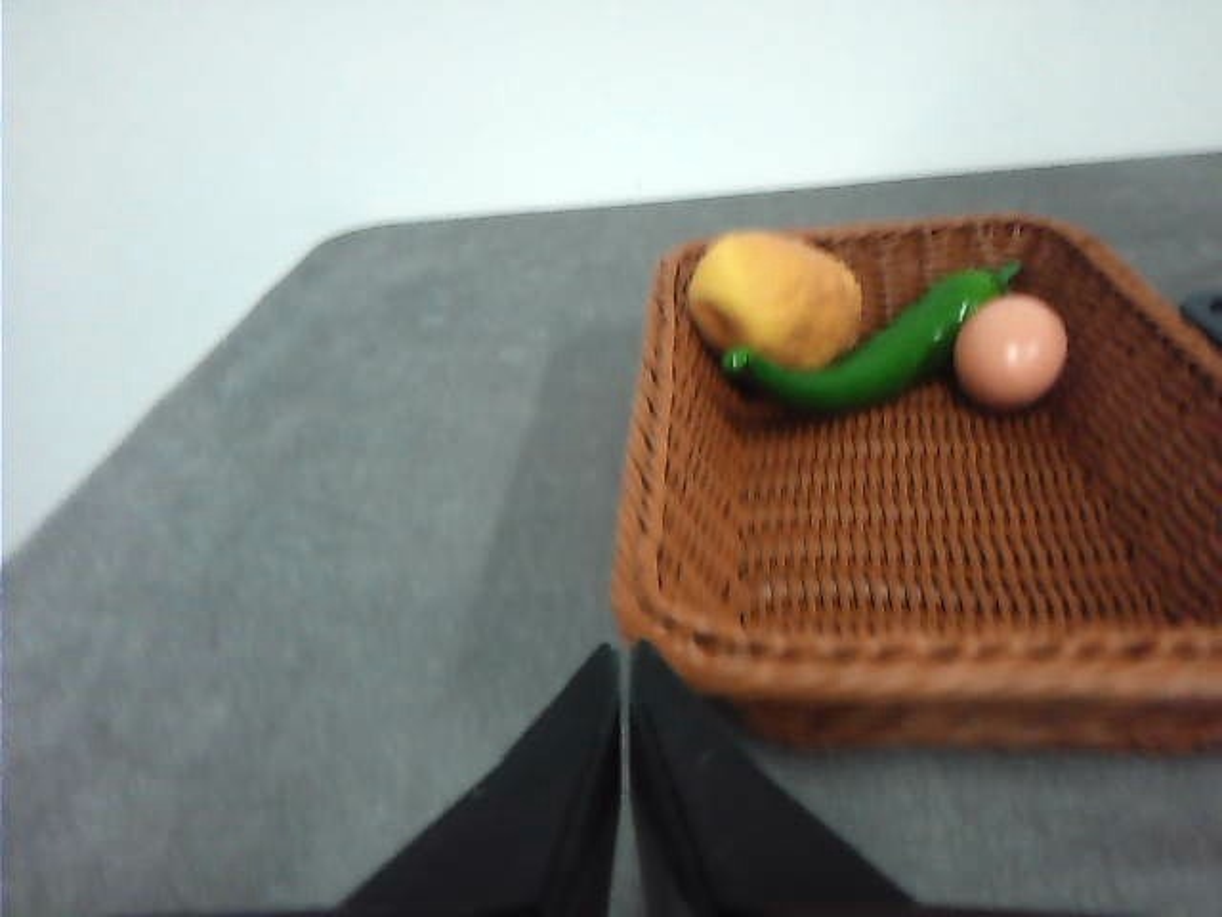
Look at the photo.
Question: Before I pick it up, is the small pinkish egg wider than 3 cm?
Answer: yes

Question: distance from the small pinkish egg near (1012, 344) to the wicker basket near (913, 572), in cm?
Answer: Looks like 11.4 cm.

Question: What's the camera depth reading for the small pinkish egg, in cm?
Answer: Looks like 34.7 cm.

Question: depth from camera for the wicker basket
(Unit: cm)
Answer: I'd say 29.4 cm.

